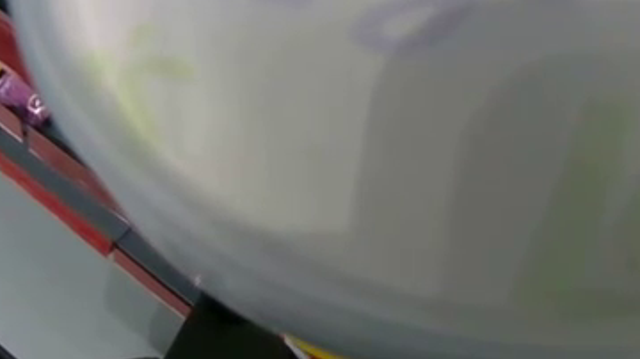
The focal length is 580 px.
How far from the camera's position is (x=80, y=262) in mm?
1240

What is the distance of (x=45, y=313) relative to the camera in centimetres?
121.3

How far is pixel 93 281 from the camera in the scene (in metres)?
1.221

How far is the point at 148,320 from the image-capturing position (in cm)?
117.2

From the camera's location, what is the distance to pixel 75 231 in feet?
4.065

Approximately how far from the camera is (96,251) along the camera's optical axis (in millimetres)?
1241

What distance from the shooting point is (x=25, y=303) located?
1.229 meters

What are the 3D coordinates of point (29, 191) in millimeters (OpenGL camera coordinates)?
(-610, -25, -1280)

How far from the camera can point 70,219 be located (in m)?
1.227

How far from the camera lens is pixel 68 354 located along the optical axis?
3.852 ft
